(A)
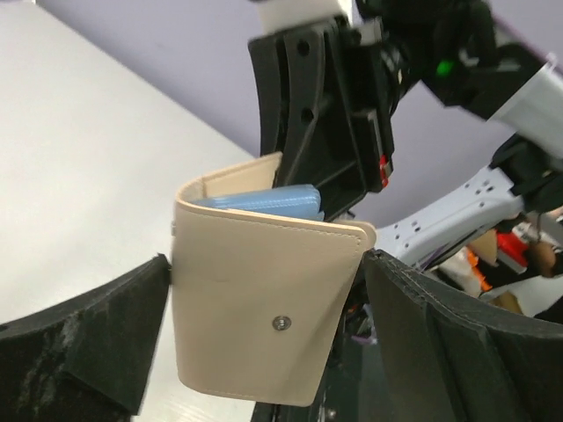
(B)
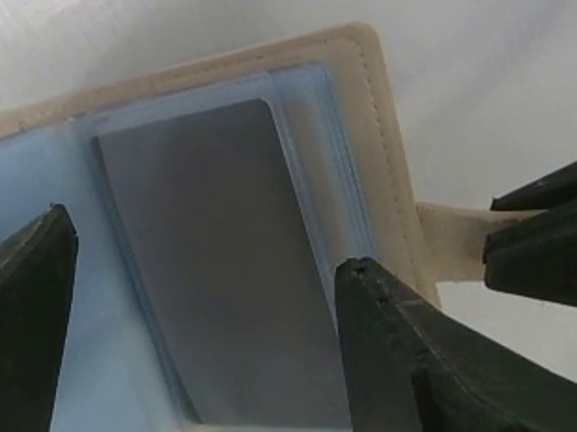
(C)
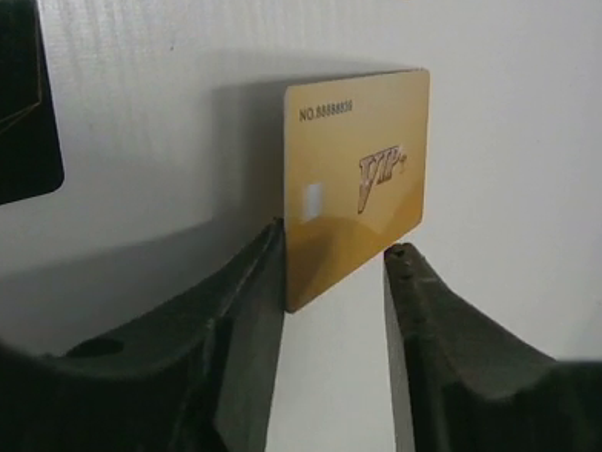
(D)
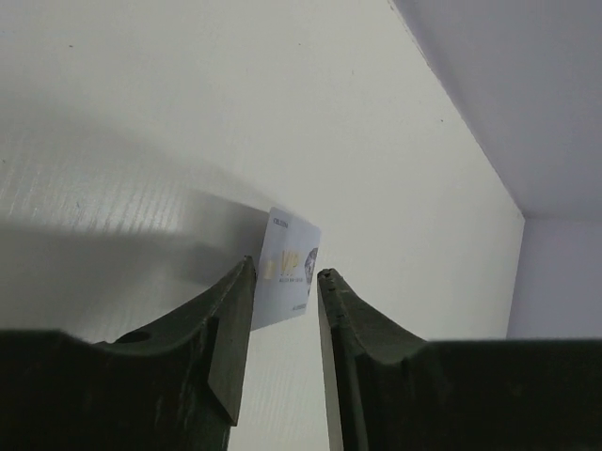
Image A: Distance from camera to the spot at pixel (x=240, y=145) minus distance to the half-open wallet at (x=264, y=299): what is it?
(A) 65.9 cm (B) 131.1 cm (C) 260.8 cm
A
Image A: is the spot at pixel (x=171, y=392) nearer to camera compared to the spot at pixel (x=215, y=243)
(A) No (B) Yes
A
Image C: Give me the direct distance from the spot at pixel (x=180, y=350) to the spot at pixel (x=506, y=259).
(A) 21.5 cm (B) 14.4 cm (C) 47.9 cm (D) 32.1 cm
A
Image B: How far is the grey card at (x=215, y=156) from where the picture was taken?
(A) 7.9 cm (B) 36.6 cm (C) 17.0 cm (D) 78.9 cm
C
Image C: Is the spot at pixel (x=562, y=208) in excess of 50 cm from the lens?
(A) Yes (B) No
B
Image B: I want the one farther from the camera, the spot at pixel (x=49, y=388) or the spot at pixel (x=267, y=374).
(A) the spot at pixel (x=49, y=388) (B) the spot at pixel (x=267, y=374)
B
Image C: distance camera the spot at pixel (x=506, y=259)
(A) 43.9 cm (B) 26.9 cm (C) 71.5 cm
B
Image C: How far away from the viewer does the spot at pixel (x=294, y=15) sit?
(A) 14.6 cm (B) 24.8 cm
A
